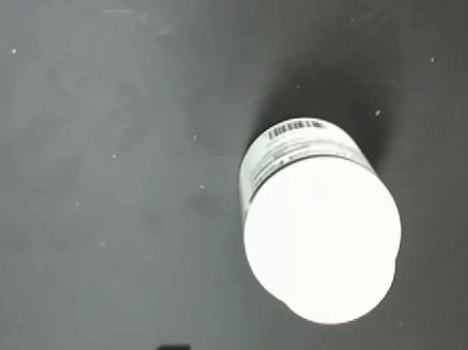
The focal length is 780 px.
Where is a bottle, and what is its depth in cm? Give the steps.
Location: (323, 234)
Edges: (242, 227), (399, 214)
Span in the image = sqrt((399 - 242)^2 + (227 - 214)^2) = 158 px
Physical span: about 5.5 cm
Distance from the camera = focal length * physical span / span in the image = 780 * 5.5 / 158 = 27.2 cm
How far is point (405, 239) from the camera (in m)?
0.36
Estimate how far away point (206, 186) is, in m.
0.35
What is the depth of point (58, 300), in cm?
36.5
